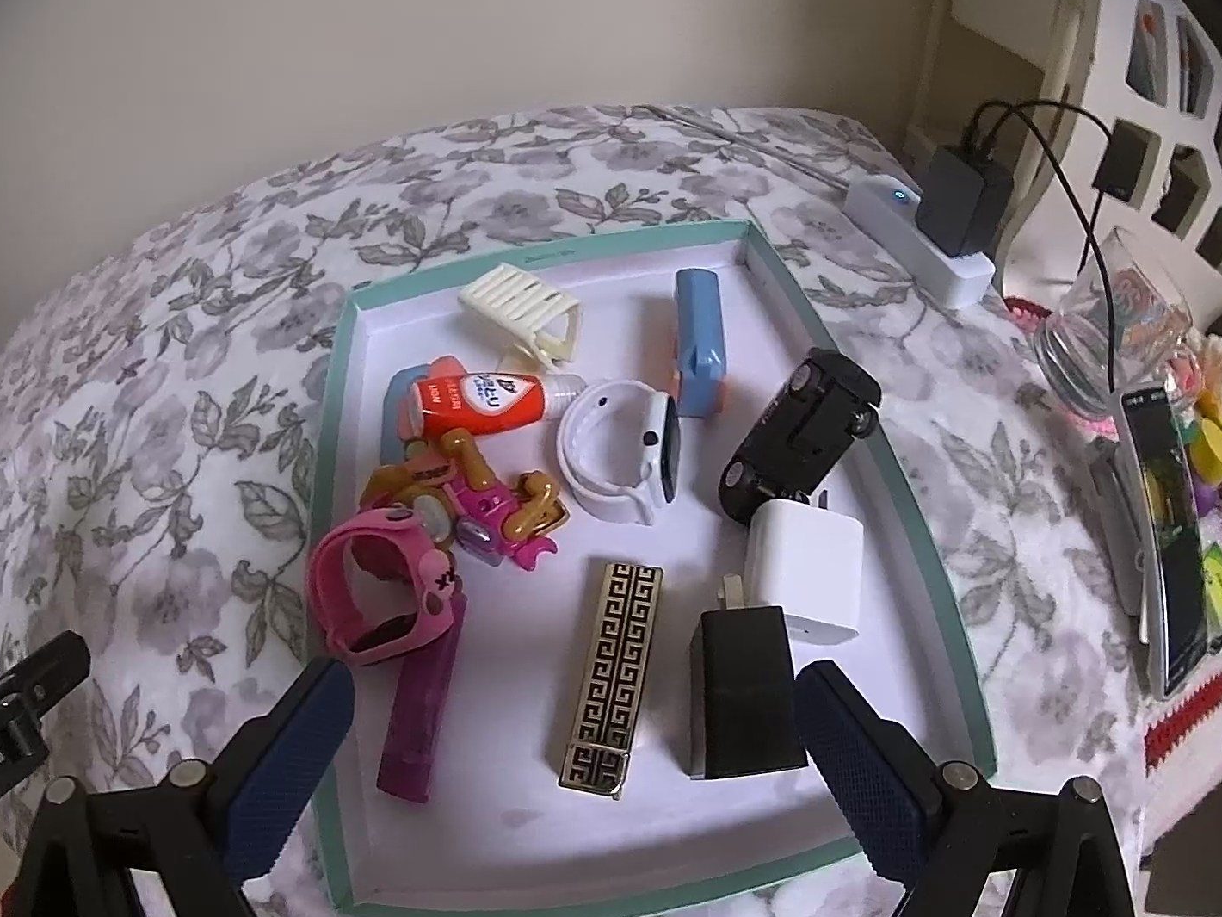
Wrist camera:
Report the depth value at the shallow teal-rimmed white tray at pixel x=943, y=580. Tell me briefly.
About 15.3 cm from the camera.
Width across the flat gold-and-black patterned bar at pixel x=616, y=679, please. Tell me briefly.
roughly 2.0 cm
Hey, which is nearer the camera, the black rectangular plug-in charger block at pixel x=741, y=697 or the white cube charger at pixel x=805, y=576? Answer in a sentence.
That would be the black rectangular plug-in charger block.
Next, the distance between the black rectangular plug-in charger block at pixel x=741, y=697 and the flat gold-and-black patterned bar at pixel x=616, y=679. Tell me briefly.
Roughly 4.4 cm.
